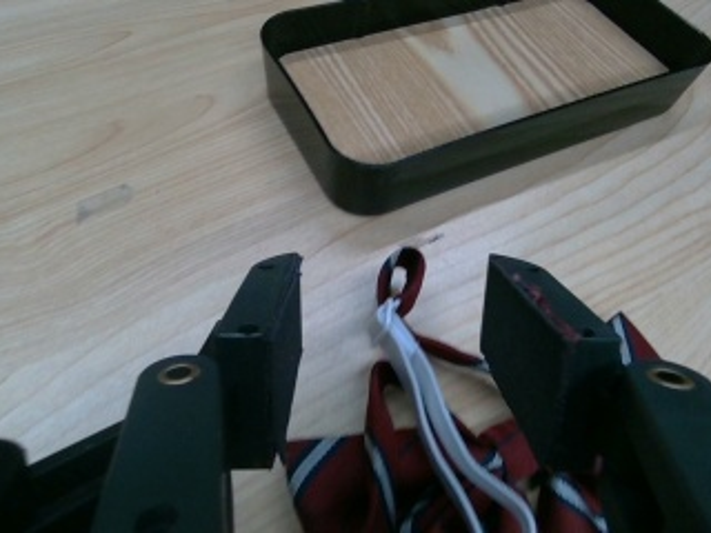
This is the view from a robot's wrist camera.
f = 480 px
* **viewer distance to the point at (663, 89):** 224 mm
* **closer one (the point at (536, 192), the point at (9, 247)):** the point at (9, 247)
* **camera depth of the point at (447, 209):** 202 mm
* **the point at (558, 180) → the point at (9, 247) length:** 224 mm
* **the point at (341, 87) range from camera:** 220 mm
* **distance the point at (447, 209) to the point at (341, 87):** 76 mm
* **depth at the point at (229, 112):** 219 mm
* **straight-line distance the point at (536, 192) to the point at (229, 112):** 142 mm
